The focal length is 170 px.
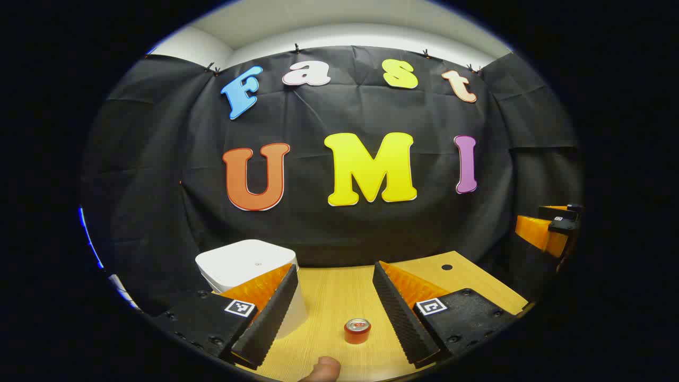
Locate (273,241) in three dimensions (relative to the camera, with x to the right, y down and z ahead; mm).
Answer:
(-270, 219, 645)

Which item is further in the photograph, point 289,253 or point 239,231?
point 239,231

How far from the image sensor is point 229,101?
63.4 cm

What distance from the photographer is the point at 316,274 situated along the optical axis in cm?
66.2

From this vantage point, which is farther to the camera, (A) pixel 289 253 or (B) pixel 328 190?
(B) pixel 328 190

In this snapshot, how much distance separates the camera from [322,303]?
470 millimetres

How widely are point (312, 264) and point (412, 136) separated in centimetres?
75.1

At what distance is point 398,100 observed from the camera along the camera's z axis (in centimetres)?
62.0

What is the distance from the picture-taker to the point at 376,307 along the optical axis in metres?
0.426

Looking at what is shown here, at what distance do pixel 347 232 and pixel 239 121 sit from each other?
75.9cm

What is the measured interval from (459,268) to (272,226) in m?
0.852

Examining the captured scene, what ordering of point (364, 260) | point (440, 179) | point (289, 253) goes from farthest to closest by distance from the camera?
point (364, 260) > point (440, 179) > point (289, 253)

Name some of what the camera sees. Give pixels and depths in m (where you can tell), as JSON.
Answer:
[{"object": "white garbage bin", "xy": [246, 265]}, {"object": "wooden desk", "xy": [329, 297], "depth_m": 0.504}, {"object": "pop can", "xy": [357, 330]}]

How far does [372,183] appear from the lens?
2.027ft

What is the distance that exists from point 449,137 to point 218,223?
1124 millimetres

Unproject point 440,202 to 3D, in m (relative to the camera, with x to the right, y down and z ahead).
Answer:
(0.425, 0.034, 0.616)

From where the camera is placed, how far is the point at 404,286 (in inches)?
3.86

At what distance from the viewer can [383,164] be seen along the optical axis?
0.615 metres
